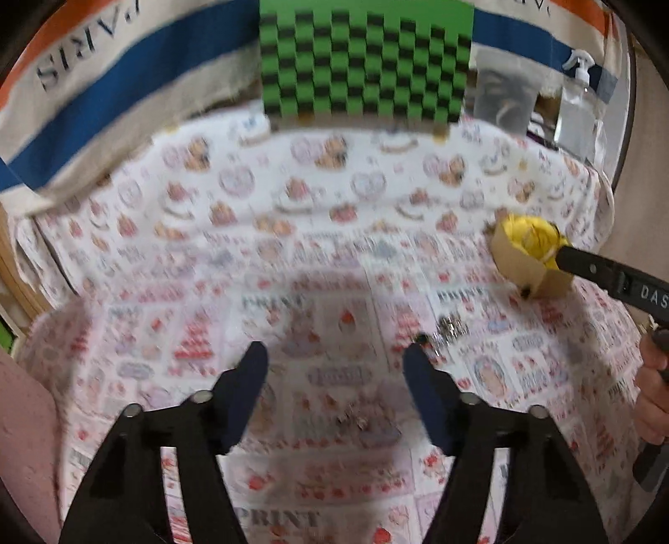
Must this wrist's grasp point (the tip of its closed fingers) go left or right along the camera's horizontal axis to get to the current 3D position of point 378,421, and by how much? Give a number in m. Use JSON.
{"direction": "right", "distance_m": 0.030}

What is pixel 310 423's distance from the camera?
142 mm

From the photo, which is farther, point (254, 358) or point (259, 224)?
point (259, 224)

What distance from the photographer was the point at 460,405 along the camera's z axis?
7.1cm

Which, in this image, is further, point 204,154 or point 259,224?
point 259,224

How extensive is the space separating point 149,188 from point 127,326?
14.5cm

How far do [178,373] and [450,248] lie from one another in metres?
0.298

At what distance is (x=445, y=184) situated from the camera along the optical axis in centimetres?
25.1

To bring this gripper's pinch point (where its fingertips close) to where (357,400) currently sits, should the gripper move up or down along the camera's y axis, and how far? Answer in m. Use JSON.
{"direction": "down", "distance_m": 0.045}

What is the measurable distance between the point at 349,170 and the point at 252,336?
0.175 metres

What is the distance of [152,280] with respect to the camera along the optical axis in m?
0.236

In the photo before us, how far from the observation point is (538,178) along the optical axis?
23.8 centimetres

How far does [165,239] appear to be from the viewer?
0.866 feet

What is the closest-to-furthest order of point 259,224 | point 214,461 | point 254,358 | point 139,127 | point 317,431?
point 214,461
point 254,358
point 317,431
point 139,127
point 259,224

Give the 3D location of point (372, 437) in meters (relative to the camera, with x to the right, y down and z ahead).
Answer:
(0.025, 0.098, 0.135)

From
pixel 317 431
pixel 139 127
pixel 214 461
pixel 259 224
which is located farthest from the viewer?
pixel 259 224

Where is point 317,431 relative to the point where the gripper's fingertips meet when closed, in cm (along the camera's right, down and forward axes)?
(-0.9, 5.9, 0.7)

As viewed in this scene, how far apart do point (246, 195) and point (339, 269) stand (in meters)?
0.119

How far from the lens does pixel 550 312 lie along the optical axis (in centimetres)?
20.5

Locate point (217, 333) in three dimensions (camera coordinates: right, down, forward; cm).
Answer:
(-9.2, 4.3, 18.7)

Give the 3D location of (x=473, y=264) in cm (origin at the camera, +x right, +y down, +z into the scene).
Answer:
(15.8, -1.6, 25.7)

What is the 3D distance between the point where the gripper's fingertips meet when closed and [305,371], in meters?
0.051

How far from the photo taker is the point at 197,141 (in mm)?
193

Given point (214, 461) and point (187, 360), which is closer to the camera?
point (214, 461)

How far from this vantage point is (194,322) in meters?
0.196

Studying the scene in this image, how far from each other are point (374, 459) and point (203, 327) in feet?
0.534

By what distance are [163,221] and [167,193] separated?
0.131 ft
